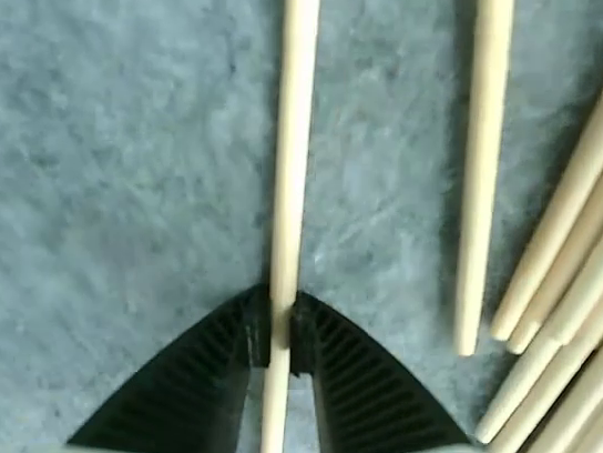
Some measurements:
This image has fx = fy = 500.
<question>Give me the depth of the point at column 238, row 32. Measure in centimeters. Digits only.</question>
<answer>8.9</answer>
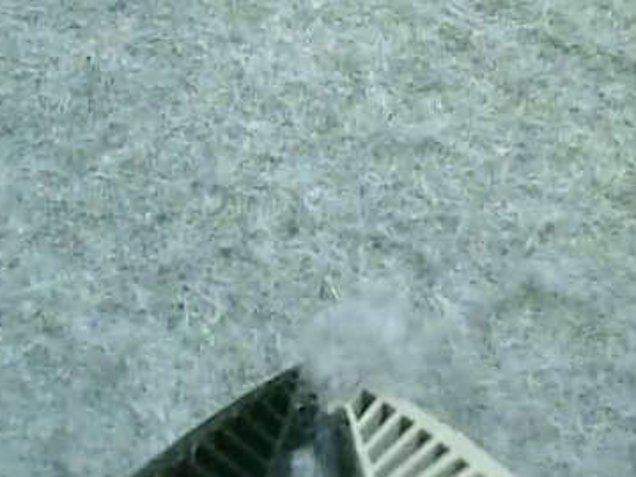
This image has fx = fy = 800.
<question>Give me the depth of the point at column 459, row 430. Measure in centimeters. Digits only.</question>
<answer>15.7</answer>
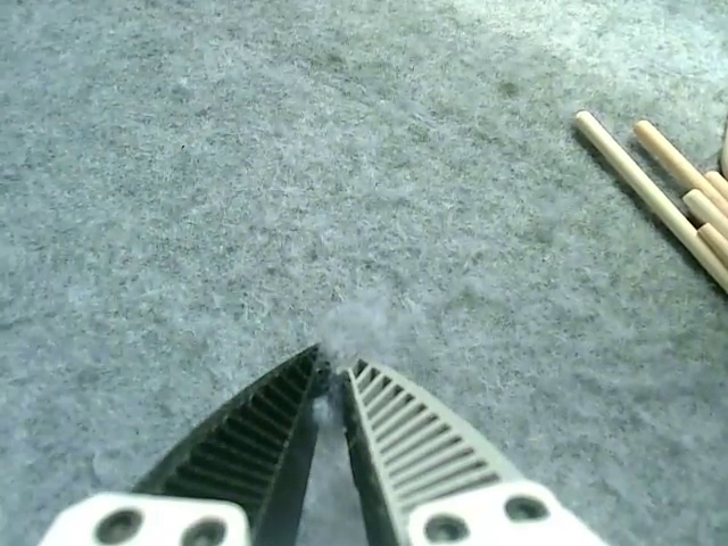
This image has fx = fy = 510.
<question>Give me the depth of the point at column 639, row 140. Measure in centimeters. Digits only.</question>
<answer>18.8</answer>
